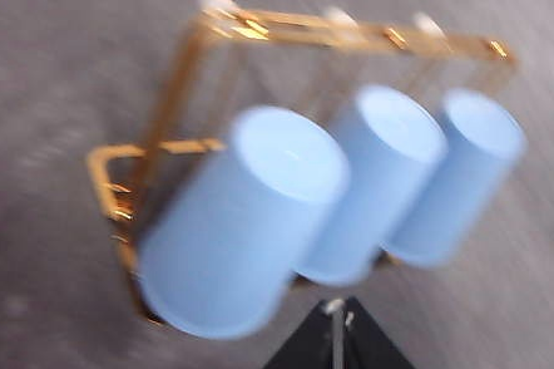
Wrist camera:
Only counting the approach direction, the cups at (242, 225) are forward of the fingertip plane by 5.0 inches.
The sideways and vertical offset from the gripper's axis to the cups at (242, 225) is 1.7 inches to the left and 1.4 inches down.
